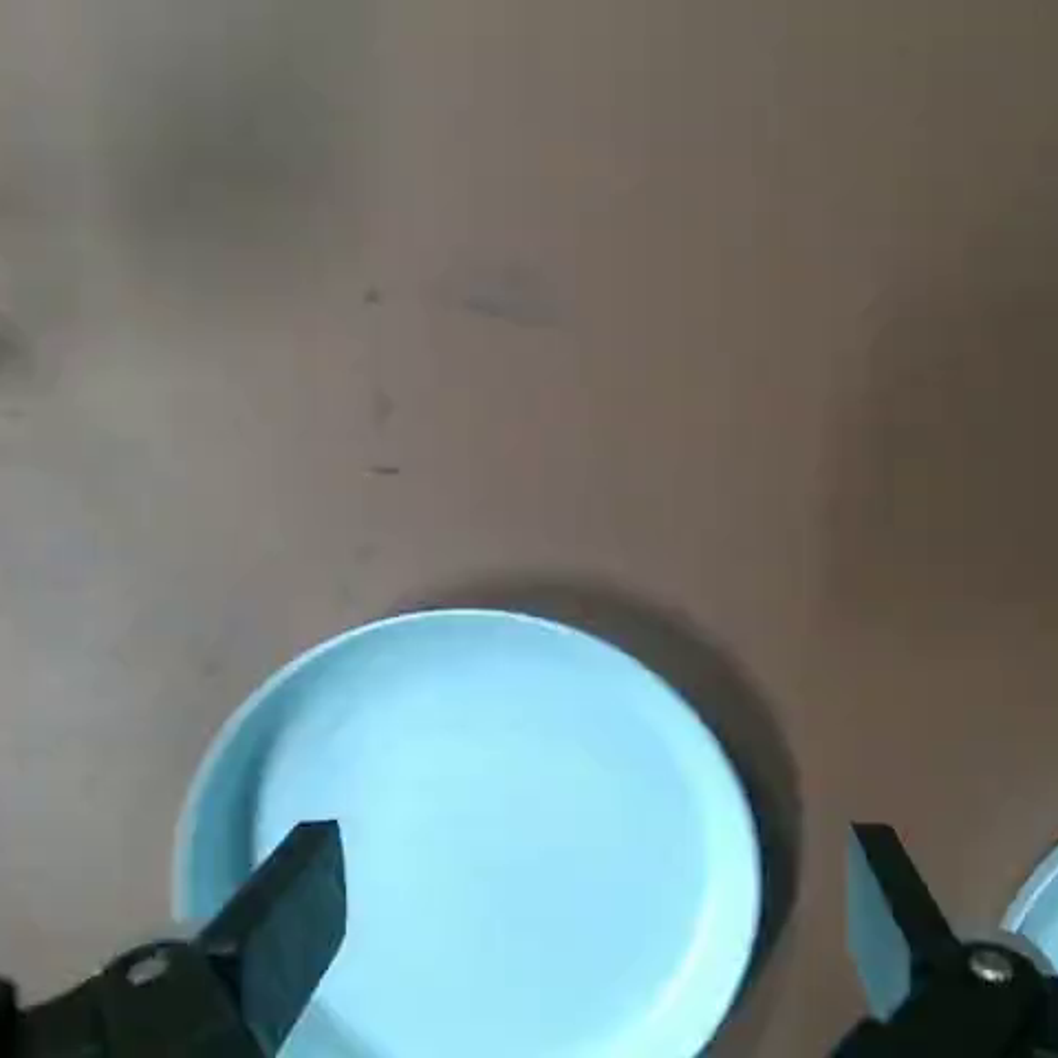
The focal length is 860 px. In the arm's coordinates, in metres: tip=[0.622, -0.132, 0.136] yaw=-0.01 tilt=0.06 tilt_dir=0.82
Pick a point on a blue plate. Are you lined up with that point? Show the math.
Blue plate: pixel (549, 838)
Spot straight below the gripper: (609, 674)
Error right in the picture ≈ -0.021 m
Error up in the picture ≈ -0.059 m
Picture right, in the arm's axes = (cos(yaw), sin(yaw)) = (cos(-0.01), sin(-0.01)) = (1.000, -0.010)
Picture up, in the arm's axes = (-sin(yaw), cos(yaw)) = (0.010, 1.000)
Move = error right × picture right + error up × picture up = -0.021 × (1.000, -0.010) + (-0.059) × (0.010, 1.000) = (-0.022, -0.059) m
Goal = tip + move = (0.622, -0.132) + (-0.022, -0.059) = (0.600, -0.191) m
Length of the move = √((-0.022)² + (-0.059)²) = 0.063 m
Lined up (within 0.02 m)? 0.063 ≥ 0.02, so no
